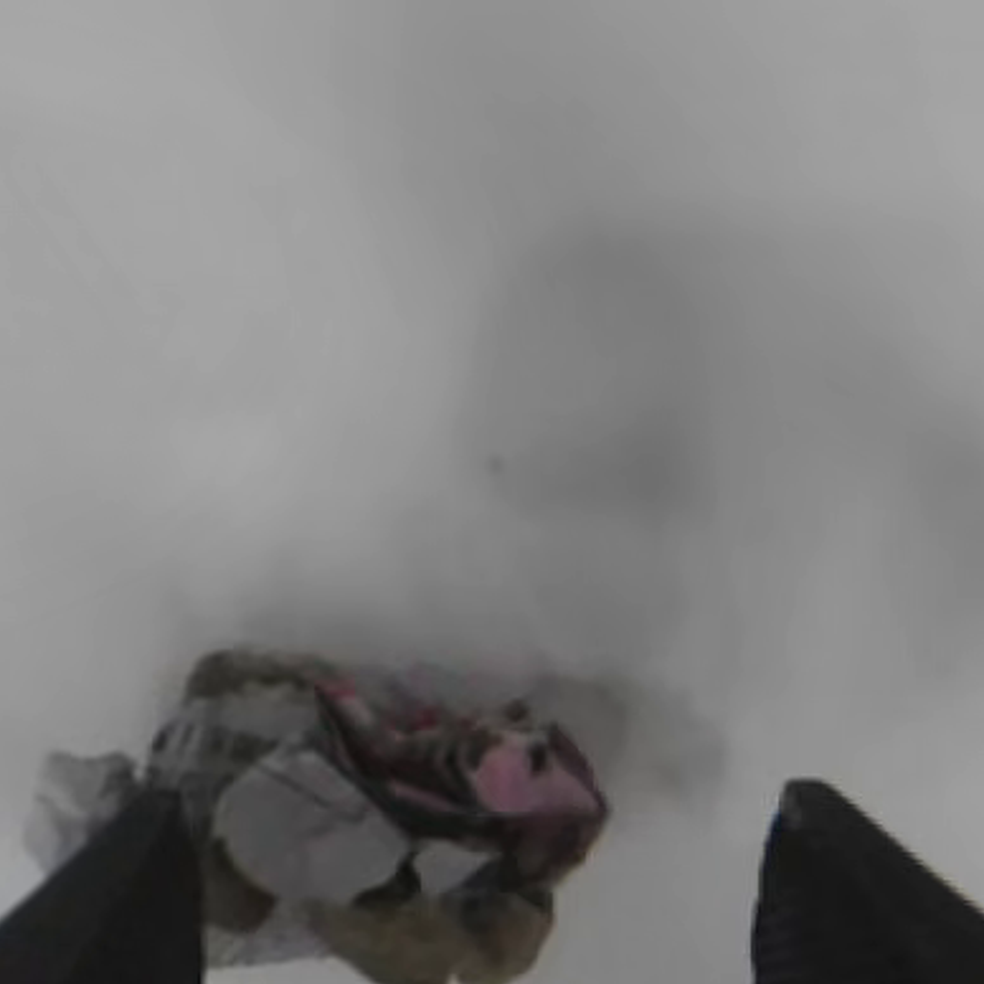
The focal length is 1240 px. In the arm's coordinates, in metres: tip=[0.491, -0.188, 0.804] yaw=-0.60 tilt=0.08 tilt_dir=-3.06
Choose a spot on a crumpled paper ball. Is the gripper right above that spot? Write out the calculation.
Crumpled paper ball: pixel (338, 853)
Spot straight below the gripper: (470, 822)
Error right in the image ≈ -0.013 m
Error up in the image ≈ 0.000 m
Image right, in the arm's axes = (cos(yaw), sin(yaw)) = (cos(-0.60), sin(-0.60)) = (0.825, -0.565)
Image up, in the arm's axes = (-sin(yaw), cos(yaw)) = (0.565, 0.825)
Move = error right × image right + error up × image up = -0.013 × (0.825, -0.565) + 0.000 × (0.565, 0.825) = (-0.011, 0.007) m
Goal = tip + move = (0.491, -0.188) + (-0.011, 0.007) = (0.480, -0.181) m
Length of the move = √((-0.011)² + 0.007²) = 0.013 m
Lined up (within 0.02 m)? 0.013 < 0.02, so yes
